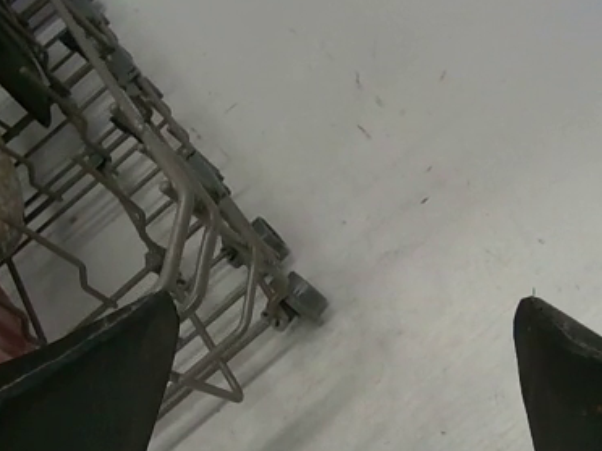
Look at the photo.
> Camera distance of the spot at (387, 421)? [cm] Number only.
33
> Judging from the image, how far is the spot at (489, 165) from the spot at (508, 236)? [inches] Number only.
2
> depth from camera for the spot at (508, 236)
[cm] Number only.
34
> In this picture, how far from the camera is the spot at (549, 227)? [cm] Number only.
33
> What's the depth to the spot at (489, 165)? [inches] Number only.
14
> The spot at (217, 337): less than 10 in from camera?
No.
